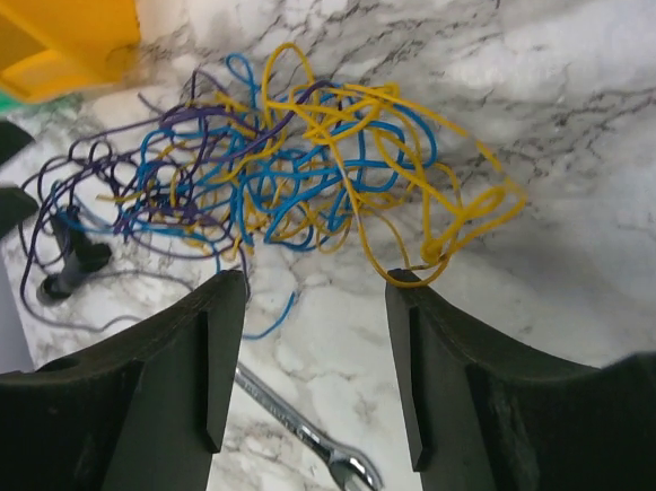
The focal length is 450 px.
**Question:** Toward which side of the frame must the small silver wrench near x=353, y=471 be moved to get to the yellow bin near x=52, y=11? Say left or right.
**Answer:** left

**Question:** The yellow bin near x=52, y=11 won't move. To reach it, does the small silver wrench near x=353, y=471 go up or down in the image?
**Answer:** up

